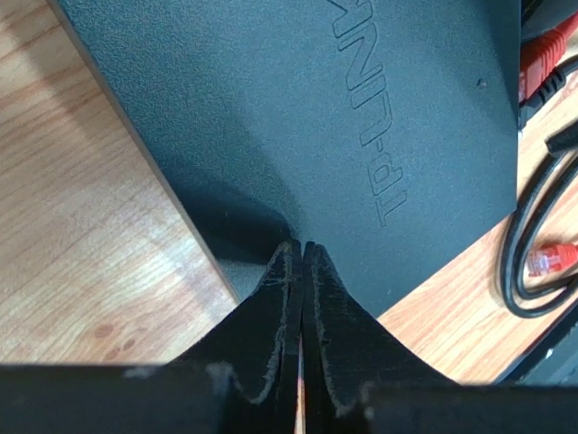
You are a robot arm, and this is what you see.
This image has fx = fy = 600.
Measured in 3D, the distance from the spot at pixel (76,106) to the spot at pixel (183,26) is 4 cm.
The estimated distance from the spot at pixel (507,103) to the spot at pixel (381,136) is 5 cm.
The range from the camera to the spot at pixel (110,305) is 17 cm.
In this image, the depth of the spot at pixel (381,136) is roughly 15 cm.
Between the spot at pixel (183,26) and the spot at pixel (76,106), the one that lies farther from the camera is the spot at pixel (76,106).
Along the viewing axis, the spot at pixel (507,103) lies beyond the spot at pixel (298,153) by 3 cm.
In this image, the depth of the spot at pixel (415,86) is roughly 14 cm.
